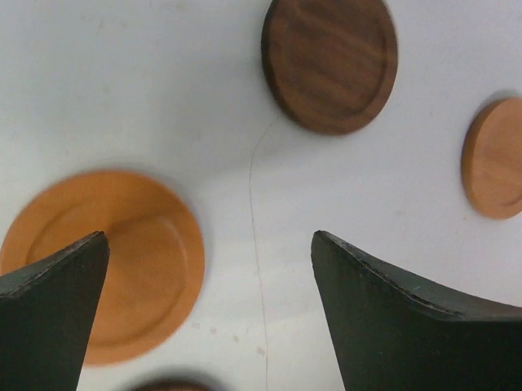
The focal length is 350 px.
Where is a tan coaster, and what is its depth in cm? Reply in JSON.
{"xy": [114, 203], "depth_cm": 15.4}
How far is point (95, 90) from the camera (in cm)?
15.0
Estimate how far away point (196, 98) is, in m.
0.167
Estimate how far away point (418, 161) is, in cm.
22.7
